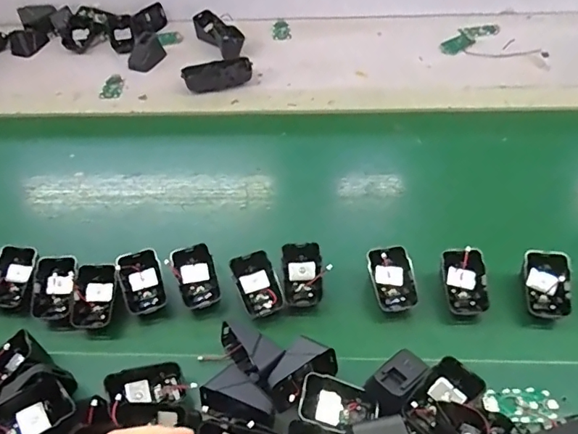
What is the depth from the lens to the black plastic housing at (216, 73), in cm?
77.8
